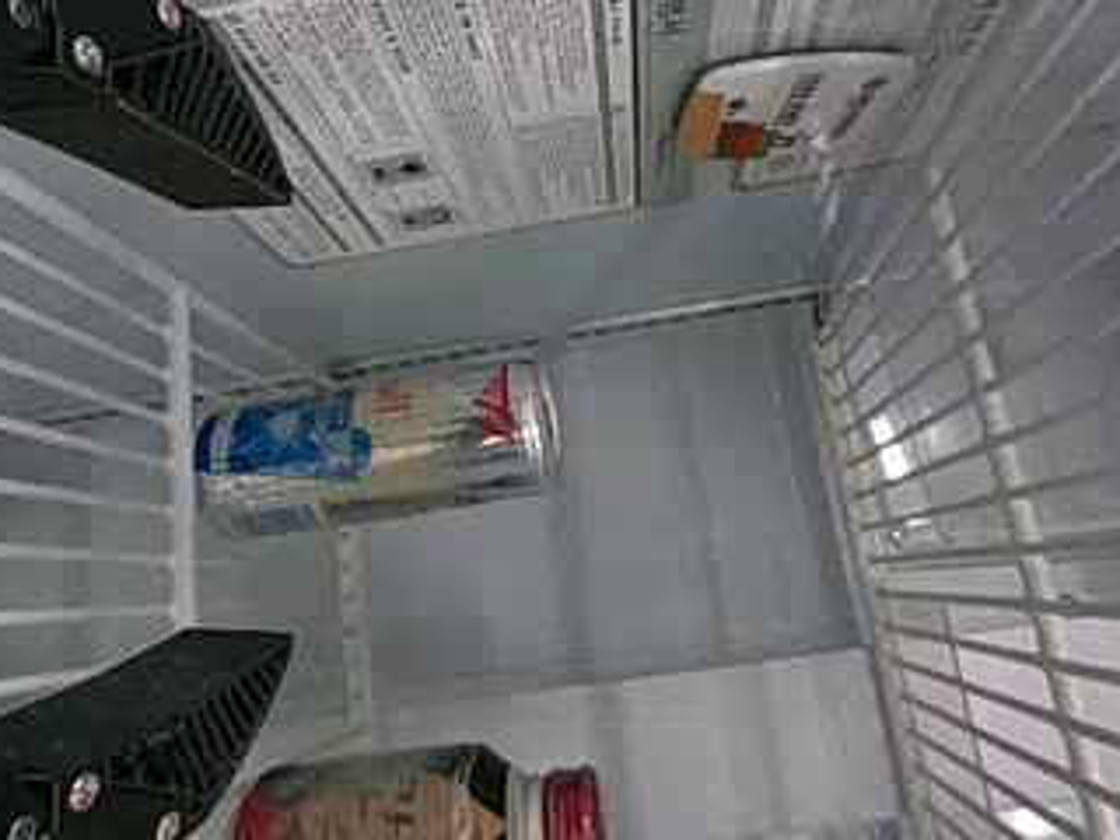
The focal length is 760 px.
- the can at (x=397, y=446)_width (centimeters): 5
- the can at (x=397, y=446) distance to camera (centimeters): 27
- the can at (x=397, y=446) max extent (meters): 0.13
